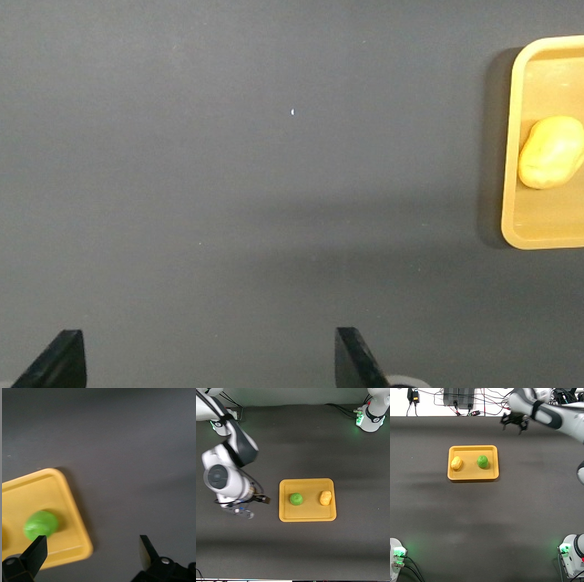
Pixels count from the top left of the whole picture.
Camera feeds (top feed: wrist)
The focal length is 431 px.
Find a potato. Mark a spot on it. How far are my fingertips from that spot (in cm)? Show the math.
Where the fingertips would meet: at (211, 357), depth ≈ 16.4 cm
Potato: at (552, 152), depth ≈ 51.0 cm
Forward = object depth - fingertip depth = 51.0 - 16.4 = 34.6 cm
Right of the fingertips ≈ 38.6 cm
Down from the fingertips ≈ -11.2 cm
Distance = √(forward² + right² + down²) = √(34.6² + 38.6² + (-11.2)²) = 53.0 cm
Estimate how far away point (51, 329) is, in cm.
64.4
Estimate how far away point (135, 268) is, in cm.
61.7
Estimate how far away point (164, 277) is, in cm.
61.8
